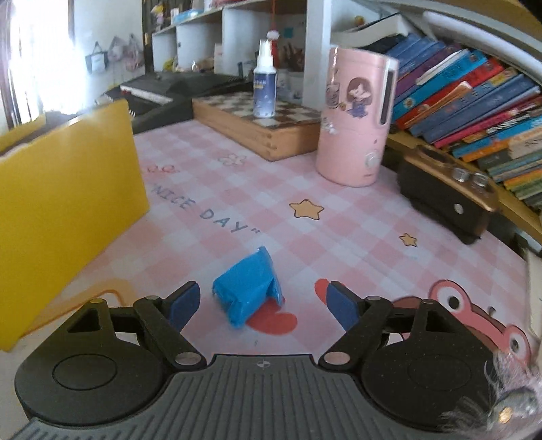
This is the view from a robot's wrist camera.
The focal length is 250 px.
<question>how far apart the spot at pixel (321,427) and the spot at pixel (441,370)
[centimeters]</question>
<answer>3.4</answer>
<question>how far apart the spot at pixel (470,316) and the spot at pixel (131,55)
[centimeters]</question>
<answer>267.4</answer>
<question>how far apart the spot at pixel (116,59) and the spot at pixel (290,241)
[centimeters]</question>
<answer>250.9</answer>
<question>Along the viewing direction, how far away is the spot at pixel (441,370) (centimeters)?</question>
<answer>4.3</answer>
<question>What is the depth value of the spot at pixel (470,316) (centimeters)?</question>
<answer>14.4</answer>
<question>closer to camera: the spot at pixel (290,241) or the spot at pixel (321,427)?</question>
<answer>spot at pixel (321,427)</answer>
